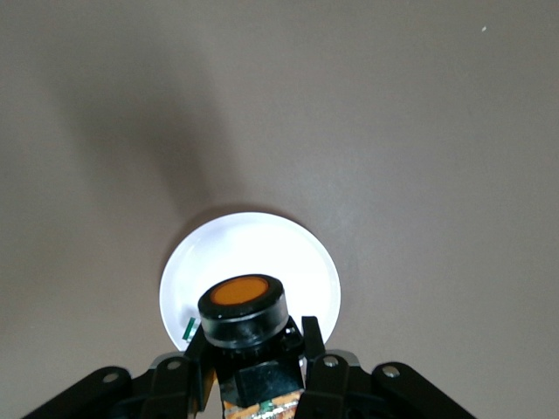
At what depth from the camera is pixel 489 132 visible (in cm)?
35.0

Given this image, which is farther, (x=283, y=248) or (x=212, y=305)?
(x=283, y=248)

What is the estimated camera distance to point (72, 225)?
335 millimetres

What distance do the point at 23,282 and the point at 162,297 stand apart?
145mm

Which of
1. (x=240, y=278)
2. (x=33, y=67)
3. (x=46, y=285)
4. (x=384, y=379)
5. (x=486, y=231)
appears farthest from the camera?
(x=486, y=231)

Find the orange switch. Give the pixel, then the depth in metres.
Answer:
(242, 305), 0.124 metres

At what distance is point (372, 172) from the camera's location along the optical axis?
0.349 m

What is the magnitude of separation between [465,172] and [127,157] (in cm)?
34.5

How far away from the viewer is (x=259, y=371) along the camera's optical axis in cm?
12.5

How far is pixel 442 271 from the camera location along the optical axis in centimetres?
37.4

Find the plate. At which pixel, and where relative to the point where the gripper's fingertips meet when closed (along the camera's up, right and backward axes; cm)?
[293,253], offset (1.6, 2.4, -18.7)

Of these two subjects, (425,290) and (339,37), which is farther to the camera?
(425,290)

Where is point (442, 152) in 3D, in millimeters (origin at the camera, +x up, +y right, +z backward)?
(61, 168, -350)

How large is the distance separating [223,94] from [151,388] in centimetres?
27.7

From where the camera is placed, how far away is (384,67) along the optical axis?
13.03 inches

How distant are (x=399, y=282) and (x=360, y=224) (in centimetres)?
8.1

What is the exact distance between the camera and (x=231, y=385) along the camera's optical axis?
128 millimetres

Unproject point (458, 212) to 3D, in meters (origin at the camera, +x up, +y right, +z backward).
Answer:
(-0.002, 0.192, -0.363)

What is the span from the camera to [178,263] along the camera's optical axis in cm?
33.7
